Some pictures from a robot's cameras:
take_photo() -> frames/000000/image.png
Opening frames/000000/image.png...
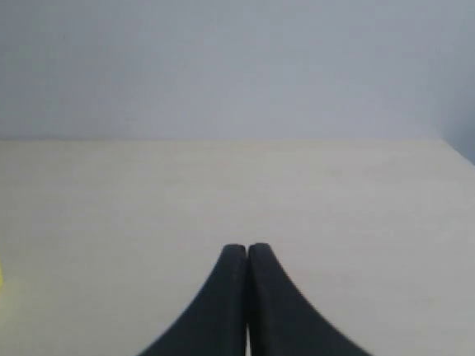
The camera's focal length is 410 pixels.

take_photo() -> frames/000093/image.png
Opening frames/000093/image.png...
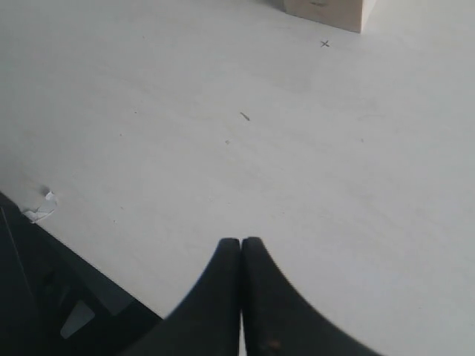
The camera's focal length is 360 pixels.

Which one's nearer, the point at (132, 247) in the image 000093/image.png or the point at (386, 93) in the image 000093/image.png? point at (386, 93) in the image 000093/image.png
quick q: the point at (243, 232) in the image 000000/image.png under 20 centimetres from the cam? No
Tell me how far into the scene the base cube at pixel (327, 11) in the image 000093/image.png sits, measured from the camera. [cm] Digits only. 34.6
